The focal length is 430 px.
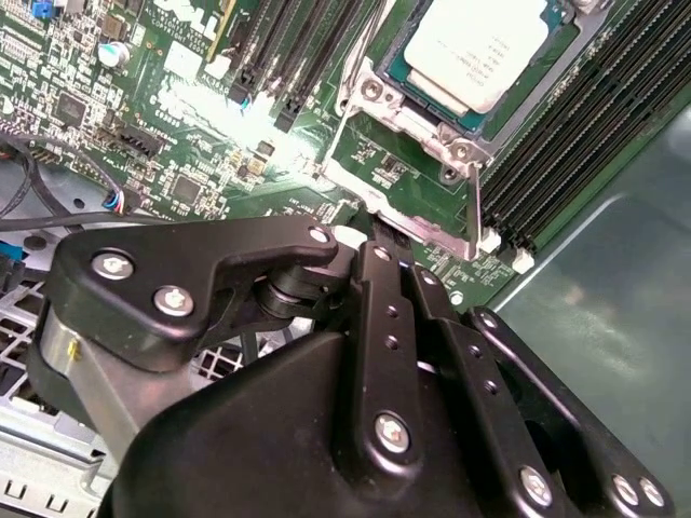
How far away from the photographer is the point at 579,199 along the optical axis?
0.651 feet

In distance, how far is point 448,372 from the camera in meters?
0.09

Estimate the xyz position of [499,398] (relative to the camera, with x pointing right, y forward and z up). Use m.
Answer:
(0.031, 0.086, -0.029)

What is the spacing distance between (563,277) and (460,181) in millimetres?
65

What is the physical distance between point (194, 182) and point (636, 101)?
0.645 feet

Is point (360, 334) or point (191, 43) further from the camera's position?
point (191, 43)

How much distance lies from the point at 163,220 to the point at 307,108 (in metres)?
0.09

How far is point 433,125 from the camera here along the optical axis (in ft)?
0.59

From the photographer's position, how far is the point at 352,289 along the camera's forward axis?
11.0 cm

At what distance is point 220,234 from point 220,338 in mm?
25

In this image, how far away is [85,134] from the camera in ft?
0.64

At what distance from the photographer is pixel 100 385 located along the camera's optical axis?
6.8 cm

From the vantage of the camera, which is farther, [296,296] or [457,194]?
[457,194]

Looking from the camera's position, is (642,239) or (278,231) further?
(642,239)

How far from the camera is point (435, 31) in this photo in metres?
0.16

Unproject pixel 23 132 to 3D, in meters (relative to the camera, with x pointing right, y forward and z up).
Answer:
(-0.148, 0.195, 0.057)

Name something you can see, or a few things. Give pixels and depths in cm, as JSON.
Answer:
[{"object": "socket lever", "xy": [475, 216], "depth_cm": 19.1}]

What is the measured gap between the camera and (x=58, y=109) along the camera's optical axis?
0.19m
